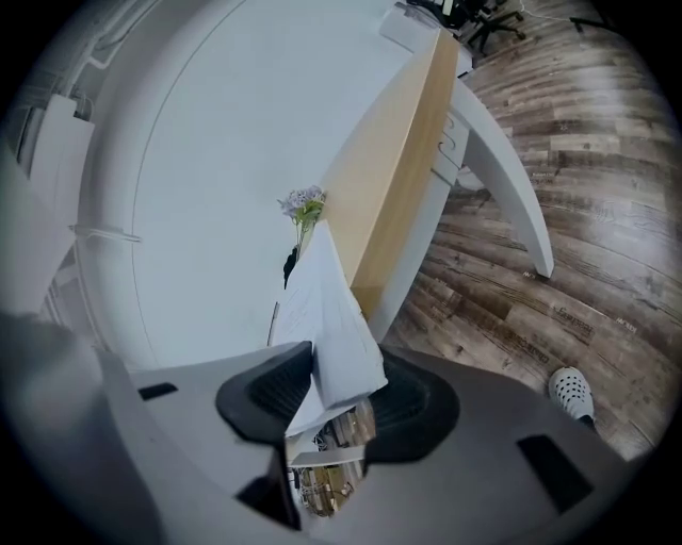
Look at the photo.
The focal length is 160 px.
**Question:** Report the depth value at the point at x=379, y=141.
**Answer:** About 4.6 inches

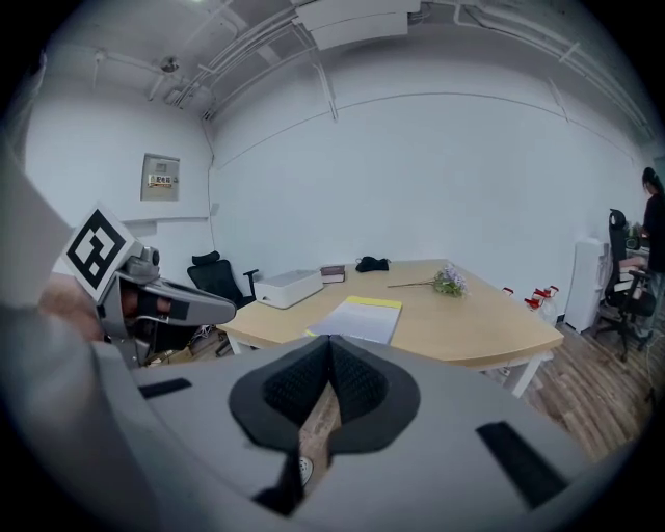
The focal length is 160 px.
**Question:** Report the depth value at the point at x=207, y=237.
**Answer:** About 67.6 inches

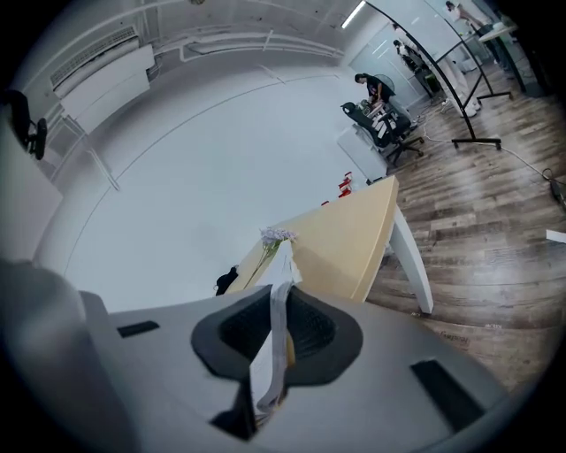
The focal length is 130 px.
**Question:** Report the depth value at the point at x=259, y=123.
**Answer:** About 51.5 inches

